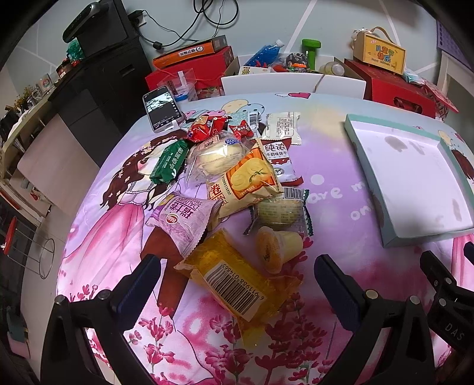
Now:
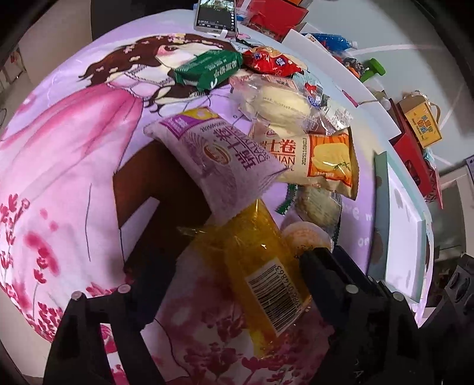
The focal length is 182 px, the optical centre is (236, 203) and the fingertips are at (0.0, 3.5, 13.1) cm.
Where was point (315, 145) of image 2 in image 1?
[230, 176]
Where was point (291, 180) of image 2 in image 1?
[236, 207]
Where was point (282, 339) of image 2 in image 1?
[287, 333]
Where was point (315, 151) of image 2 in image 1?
[231, 180]
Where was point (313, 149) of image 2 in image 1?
[230, 180]
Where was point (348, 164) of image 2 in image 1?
[262, 170]
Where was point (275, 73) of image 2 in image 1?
[212, 134]
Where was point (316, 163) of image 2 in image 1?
[236, 188]
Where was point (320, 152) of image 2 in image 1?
[234, 179]
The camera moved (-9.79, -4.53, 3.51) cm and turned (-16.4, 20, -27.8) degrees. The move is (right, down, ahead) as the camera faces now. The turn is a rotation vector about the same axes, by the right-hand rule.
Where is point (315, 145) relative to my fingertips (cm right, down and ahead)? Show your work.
Same point in image 1: (230, 176)
Lens distortion: large, but it mostly cancels out here
Without the rotation = (230, 176) rotated by (16.4, -20, 27.8) degrees = (192, 100)
Shift in x = 192 - 315 = -123 px
Pixels from centre = 192 - 236 = -44 px
Depth = (focal length × move right - pixels from centre × move ahead) / shift = (182 × (-9.79) - (-44) × 3.51) / (-123) = (-1781.78 - (-154.44)) / (-123) = -1627.34 / (-123) = 13.2 cm
Right of the camera ≈ 6.5 cm
Down from the camera ≈ -4.7 cm
Offset = (right, down, depth) - fingertips = (6.5, -4.7, 13.2) - (0.0, 3.5, 13.1) = (6.5, -8.2, 0.1) cm
If I closed now, would that point be between the fingertips? no
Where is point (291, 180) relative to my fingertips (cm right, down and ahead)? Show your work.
Same point in image 1: (236, 207)
Lens distortion: small
Without the rotation = (236, 207) rotated by (16.4, -20, 27.8) degrees = (182, 137)
Shift in x = 182 - 291 = -109 px
Pixels from centre = 182 - 236 = -54 px
Depth = (focal length × move right - pixels from centre × move ahead) / shift = (182 × (-9.79) - (-54) × 3.51) / (-109) = (-1781.78 - (-189.54)) / (-109) = -1592.24 / (-109) = 14.6 cm
Right of the camera ≈ 4.6 cm
Down from the camera ≈ -1.9 cm
Offset = (right, down, depth) - fingertips = (4.6, -1.9, 14.6) - (0.0, 3.5, 13.1) = (4.6, -5.4, 1.5) cm
If I closed now, would that point be between the fingertips? no
